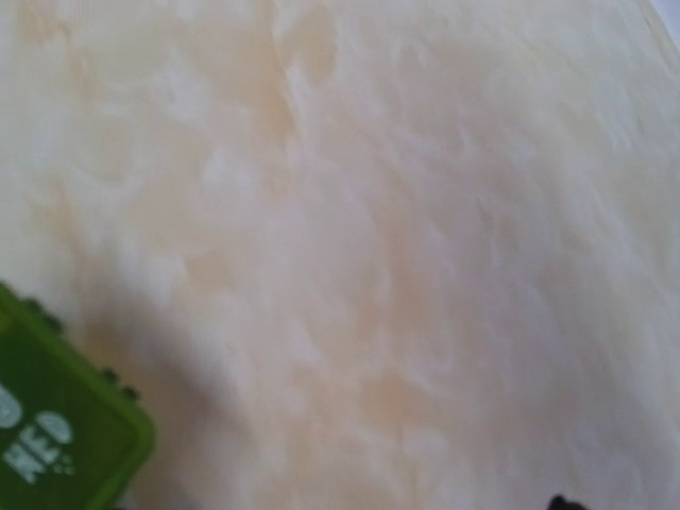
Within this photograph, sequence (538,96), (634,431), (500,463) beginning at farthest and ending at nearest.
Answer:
(538,96) → (634,431) → (500,463)

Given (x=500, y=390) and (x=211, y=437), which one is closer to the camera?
(x=211, y=437)

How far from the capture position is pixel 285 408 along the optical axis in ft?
0.38

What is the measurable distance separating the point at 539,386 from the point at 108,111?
13.1 cm

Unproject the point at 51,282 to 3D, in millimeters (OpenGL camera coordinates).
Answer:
(-58, -6, -104)

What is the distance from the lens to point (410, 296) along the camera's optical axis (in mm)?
134

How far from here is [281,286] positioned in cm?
12.2

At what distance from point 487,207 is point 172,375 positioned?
97 mm

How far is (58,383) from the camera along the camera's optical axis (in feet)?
0.27

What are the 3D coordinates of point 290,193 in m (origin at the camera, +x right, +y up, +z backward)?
(-0.011, 0.015, -0.130)

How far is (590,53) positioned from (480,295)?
124 millimetres

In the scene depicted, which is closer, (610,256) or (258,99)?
(258,99)

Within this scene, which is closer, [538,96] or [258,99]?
[258,99]

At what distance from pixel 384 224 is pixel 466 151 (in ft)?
0.13

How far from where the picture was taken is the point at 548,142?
171 millimetres

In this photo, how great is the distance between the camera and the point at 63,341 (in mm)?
87

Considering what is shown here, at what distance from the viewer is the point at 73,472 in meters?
0.08

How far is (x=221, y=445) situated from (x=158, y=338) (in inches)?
1.02

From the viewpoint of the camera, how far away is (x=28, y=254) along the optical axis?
10.4 centimetres

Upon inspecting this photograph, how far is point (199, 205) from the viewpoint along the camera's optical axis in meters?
0.12

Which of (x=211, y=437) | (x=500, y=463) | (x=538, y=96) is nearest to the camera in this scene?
(x=211, y=437)

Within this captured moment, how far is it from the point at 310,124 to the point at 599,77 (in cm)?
12.9

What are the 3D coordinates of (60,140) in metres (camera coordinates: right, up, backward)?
(-0.062, 0.026, -0.113)
